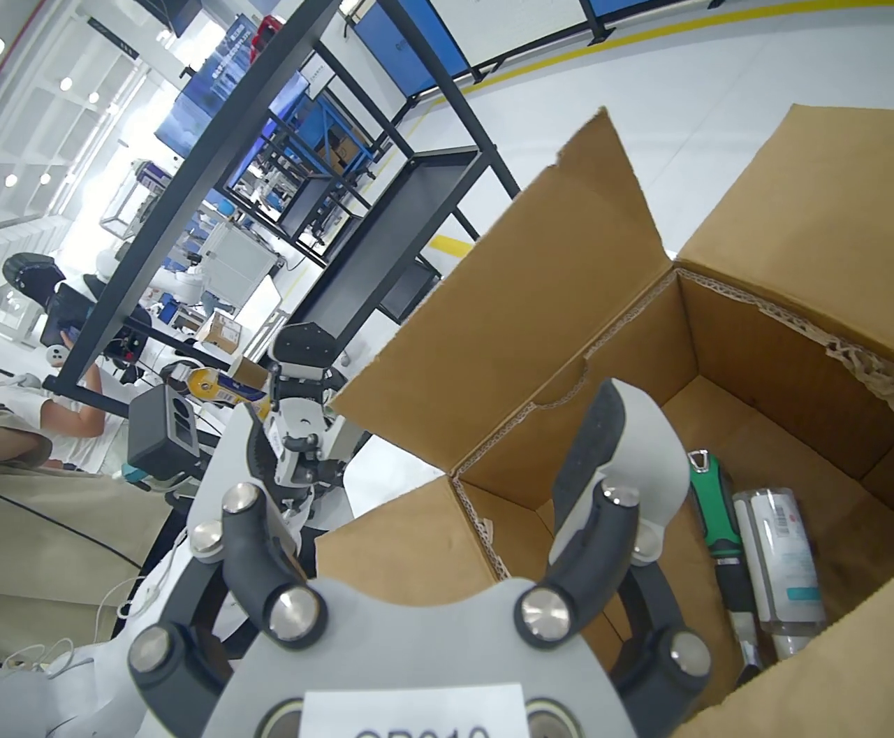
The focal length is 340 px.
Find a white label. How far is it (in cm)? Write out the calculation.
Pixel: (457, 711)
Opposite edges: (303, 711), (525, 711)
Apparent span = 525 - 303 = 222 px
Physical span: about 3.5 cm
Distance from the camera = focal length * physical span / apparent span = 340 * 3.5 / 222 = 5.4 cm
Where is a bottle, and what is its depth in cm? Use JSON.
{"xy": [774, 539], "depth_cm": 21.3}
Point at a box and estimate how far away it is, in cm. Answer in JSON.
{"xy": [762, 339], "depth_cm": 20.2}
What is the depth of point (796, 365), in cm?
19.2
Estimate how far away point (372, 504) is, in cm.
55.6
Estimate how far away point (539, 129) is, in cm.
187.6
